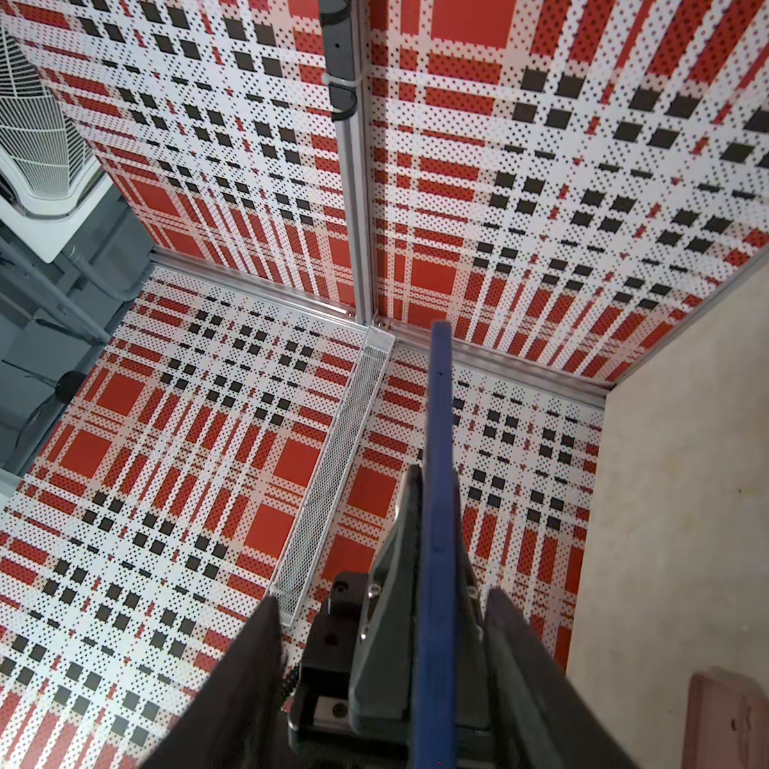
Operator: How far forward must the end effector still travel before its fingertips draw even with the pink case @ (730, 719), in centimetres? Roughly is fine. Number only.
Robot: 11
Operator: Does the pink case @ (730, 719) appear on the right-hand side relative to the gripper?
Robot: yes
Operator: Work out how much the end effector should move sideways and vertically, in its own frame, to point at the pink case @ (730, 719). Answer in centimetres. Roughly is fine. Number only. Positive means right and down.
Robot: (25, 26)
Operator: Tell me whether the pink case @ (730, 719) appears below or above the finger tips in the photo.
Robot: below
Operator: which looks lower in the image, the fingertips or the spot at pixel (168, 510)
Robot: the fingertips
